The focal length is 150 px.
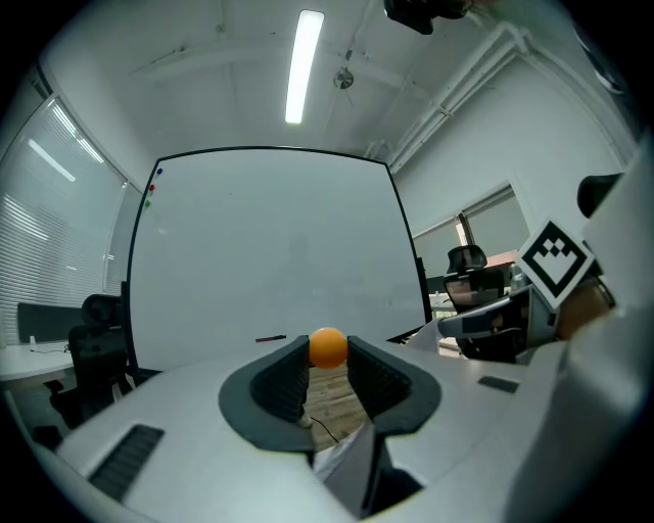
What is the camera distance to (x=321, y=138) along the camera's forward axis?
2271 mm

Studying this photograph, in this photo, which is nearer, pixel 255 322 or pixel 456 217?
pixel 255 322

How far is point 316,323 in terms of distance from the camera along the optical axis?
0.483 m

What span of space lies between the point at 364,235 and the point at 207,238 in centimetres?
57.6

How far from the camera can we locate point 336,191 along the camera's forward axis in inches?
24.62

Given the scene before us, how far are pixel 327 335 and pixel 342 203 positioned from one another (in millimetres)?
598

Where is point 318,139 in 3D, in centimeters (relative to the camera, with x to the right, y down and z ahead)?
(-13.9, -213.9, 228.7)

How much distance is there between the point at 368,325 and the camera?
0.532 meters

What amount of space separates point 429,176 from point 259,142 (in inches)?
112.86

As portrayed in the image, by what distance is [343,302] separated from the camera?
52.5 centimetres

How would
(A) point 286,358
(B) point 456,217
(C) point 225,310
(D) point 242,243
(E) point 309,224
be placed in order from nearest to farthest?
(A) point 286,358
(C) point 225,310
(D) point 242,243
(E) point 309,224
(B) point 456,217

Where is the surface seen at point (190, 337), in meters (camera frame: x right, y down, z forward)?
(-0.422, 0.239, 0.358)

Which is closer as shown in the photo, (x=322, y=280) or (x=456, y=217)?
(x=322, y=280)

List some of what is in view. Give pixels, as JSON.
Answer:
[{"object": "ceiling tube light", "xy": [304, 63]}]

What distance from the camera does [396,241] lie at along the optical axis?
66.0 cm

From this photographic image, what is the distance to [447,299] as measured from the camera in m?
1.478

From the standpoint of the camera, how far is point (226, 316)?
408 millimetres

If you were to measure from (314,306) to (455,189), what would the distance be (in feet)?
8.050
